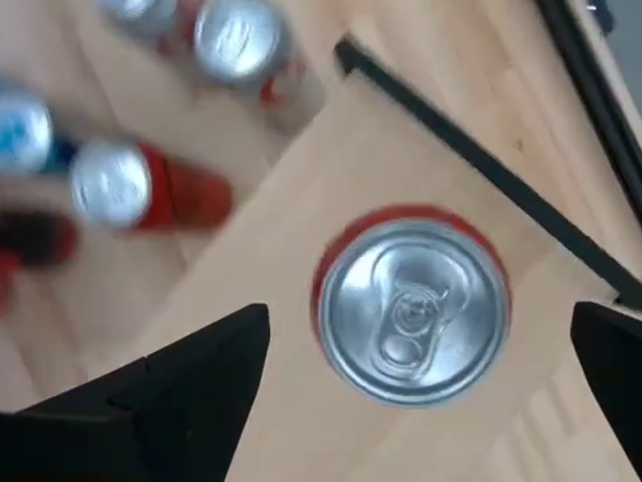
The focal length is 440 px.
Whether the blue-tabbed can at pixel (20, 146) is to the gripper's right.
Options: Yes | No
No

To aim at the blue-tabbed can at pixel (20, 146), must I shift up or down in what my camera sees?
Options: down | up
up

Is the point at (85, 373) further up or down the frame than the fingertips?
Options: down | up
down

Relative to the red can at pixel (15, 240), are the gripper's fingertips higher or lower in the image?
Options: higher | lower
lower

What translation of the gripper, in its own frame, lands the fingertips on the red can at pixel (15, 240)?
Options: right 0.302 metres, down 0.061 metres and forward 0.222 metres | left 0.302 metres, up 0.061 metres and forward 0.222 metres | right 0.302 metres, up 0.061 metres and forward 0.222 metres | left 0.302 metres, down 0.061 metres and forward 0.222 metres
left 0.302 metres, down 0.061 metres and forward 0.222 metres

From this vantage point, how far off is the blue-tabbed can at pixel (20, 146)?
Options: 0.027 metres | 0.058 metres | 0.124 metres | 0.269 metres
0.269 metres

